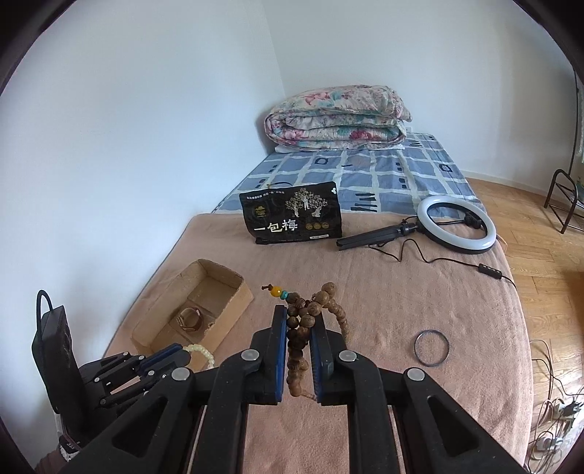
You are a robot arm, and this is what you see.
Query: Let me know the depth of the cardboard box.
Result: 0.510 m
Query: how far away is the black snack bag from the camera in this shot
Result: 0.529 m
Query: How much distance separates the camera from the floral quilt?
Result: 0.929 m
Query: The black snack bag at pixel <299, 213> is how far from the floral quilt at pixel <347, 117>?
Result: 0.738 m
Query: What is the length of the black snack bag at its widest or tallest, whichever is longer?
Result: 0.237 m
